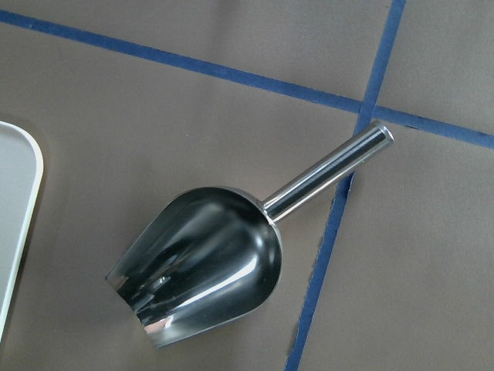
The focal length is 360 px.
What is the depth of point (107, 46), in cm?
29.6
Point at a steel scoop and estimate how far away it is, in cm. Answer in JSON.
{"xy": [203, 266], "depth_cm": 27.1}
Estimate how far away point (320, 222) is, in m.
0.286
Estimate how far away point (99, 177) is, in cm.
30.0
